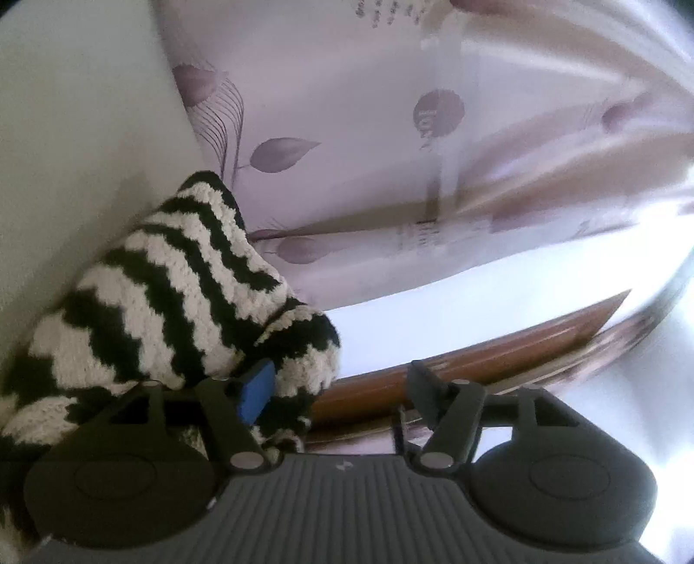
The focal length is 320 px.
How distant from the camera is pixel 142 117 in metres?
0.20

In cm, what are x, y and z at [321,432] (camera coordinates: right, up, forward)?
(-10.1, -65.9, 135.4)

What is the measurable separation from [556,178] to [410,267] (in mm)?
338

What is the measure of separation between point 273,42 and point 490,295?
78.6cm

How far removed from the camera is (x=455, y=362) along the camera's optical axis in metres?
1.13

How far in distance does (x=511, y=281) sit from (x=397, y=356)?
0.42 metres

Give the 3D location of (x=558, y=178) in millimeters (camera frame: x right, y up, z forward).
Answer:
(394, 200, 465)

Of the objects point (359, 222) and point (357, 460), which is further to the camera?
point (359, 222)

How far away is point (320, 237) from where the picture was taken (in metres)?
0.50

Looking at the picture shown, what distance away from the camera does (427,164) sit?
446mm

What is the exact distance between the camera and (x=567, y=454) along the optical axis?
0.05m

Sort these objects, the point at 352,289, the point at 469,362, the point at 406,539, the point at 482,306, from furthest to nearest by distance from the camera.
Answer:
the point at 469,362 → the point at 482,306 → the point at 352,289 → the point at 406,539

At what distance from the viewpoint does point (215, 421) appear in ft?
0.24

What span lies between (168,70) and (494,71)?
403 mm

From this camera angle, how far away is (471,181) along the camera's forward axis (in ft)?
1.58

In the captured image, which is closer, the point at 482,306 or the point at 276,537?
the point at 276,537

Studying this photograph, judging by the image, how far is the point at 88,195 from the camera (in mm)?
125
